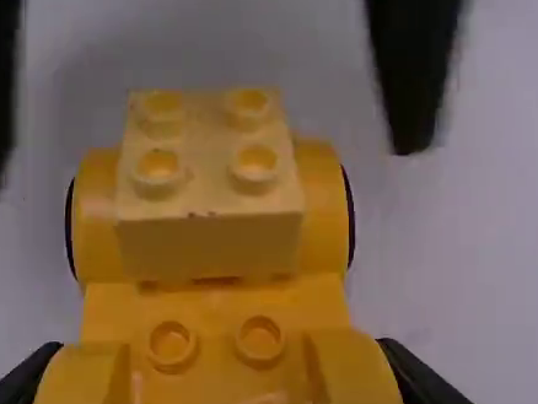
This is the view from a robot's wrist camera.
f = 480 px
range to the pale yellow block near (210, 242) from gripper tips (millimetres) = 27
